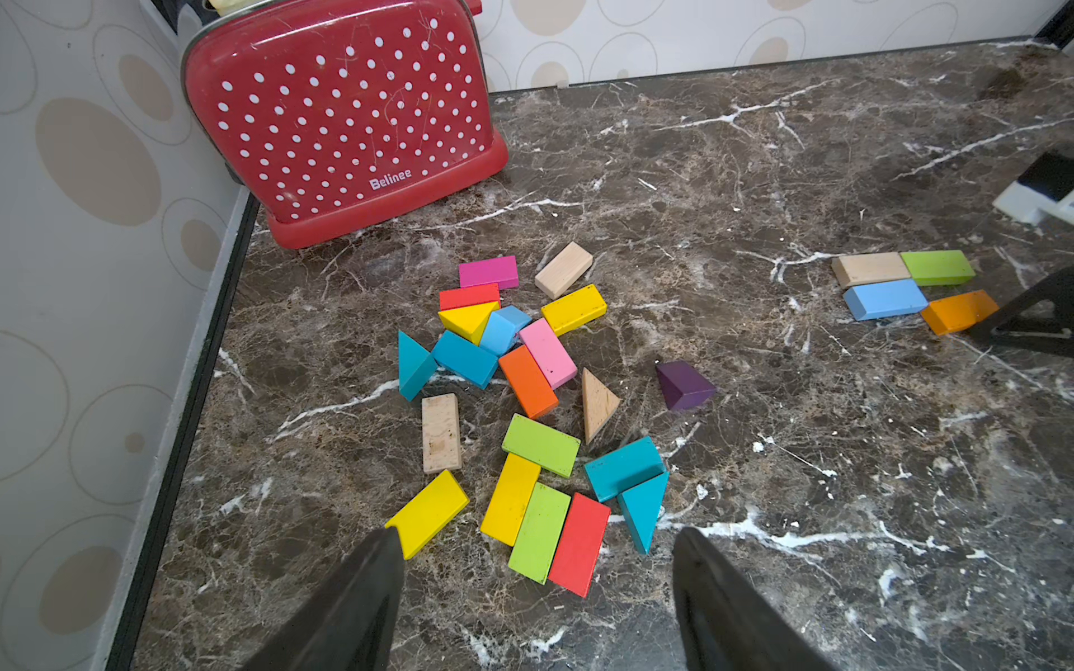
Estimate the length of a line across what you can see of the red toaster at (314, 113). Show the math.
Real size ≈ 24.2 cm
Opposite edges: (217, 147), (481, 58)
Apparent size = √((481 − 217)² + (147 − 58)²) = 279 px
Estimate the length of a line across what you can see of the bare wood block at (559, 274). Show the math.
Real size ≈ 6.3 cm
Opposite edges: (543, 291), (585, 249)
Apparent size = √((585 − 543)² + (291 − 249)²) = 59 px
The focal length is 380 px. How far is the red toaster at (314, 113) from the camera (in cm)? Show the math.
Depth = focal length × real size / apparent size = 380 × 24.2 / 279 = 33.0 cm
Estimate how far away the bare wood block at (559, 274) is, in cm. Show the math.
Depth = focal length × real size / apparent size = 380 × 6.3 / 59 = 40.6 cm
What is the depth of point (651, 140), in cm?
48.4
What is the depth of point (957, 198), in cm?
42.3
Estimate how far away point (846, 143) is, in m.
0.47
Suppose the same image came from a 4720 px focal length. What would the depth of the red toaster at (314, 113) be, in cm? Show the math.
Depth = focal length × real size / apparent size = 4720 × 24.2 / 279 = 409.4 cm
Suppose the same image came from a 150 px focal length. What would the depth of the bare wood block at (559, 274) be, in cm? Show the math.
Depth = focal length × real size / apparent size = 150 × 6.3 / 59 = 16.0 cm
